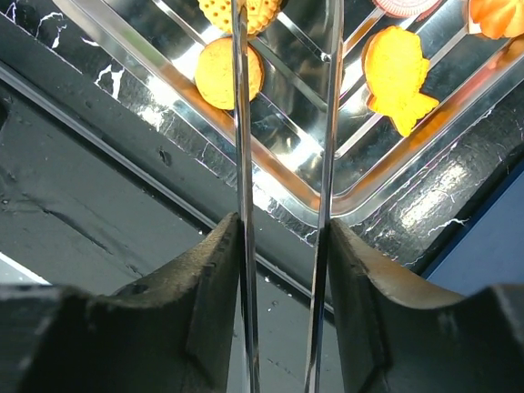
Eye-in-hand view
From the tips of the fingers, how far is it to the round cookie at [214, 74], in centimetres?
11.7 centimetres
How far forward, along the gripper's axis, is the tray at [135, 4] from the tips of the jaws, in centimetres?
14.0 centimetres
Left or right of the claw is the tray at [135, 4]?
left
